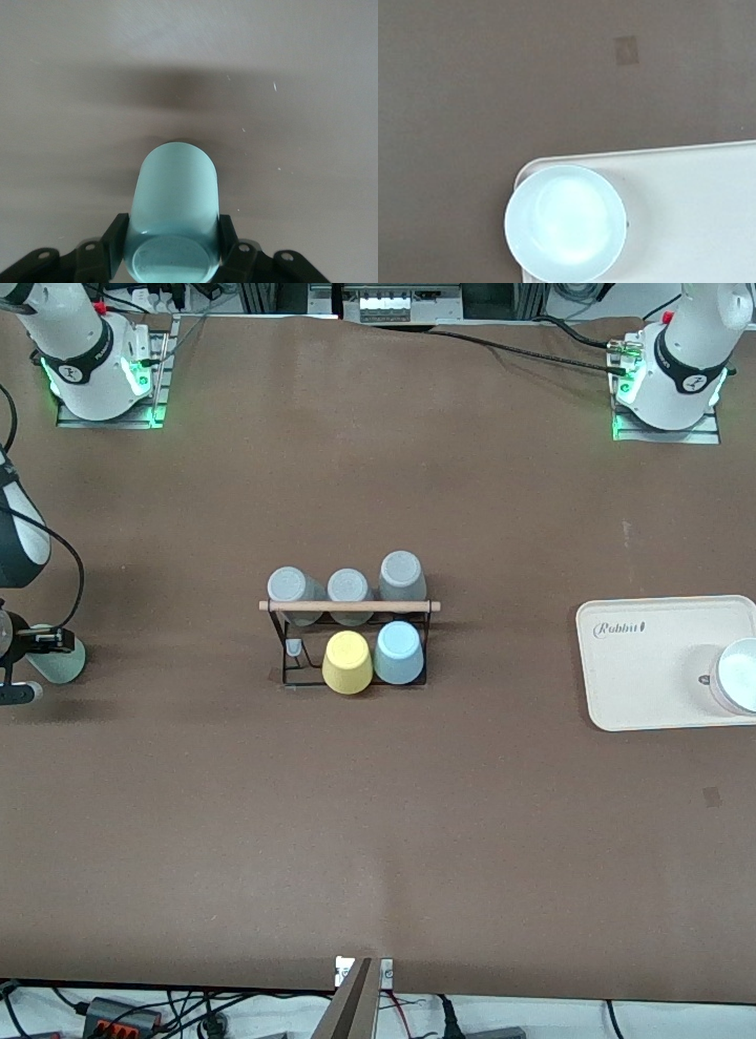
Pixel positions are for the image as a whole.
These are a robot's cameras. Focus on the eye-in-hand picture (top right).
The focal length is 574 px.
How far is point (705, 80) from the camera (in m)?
0.606
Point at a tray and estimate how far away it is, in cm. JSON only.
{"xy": [721, 270], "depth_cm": 62.0}
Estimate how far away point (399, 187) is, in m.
0.607
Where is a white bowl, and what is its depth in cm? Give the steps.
Location: (564, 221)
Edges: (504, 224), (627, 224)
Apparent span = 627 − 504 = 123 px
Physical span ≈ 12.1 cm
Distance = focal length × physical span ÷ apparent span = 574 × 12.1 ÷ 123 = 56.5 cm
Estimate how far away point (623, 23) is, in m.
0.599
